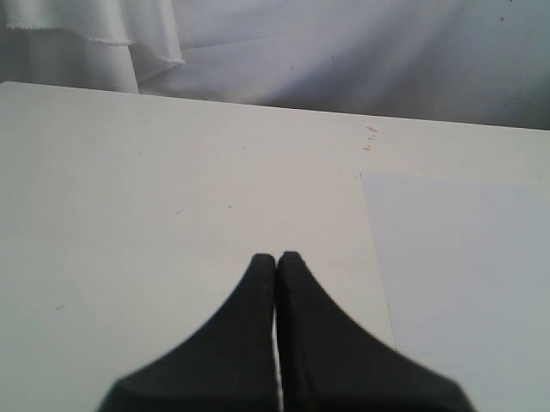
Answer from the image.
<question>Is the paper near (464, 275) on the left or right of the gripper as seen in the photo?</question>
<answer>right</answer>
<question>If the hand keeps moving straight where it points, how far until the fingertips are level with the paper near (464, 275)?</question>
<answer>roughly 24.8 centimetres</answer>
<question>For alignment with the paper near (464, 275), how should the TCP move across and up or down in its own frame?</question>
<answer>17.9 centimetres to the right / 14.8 centimetres down</answer>
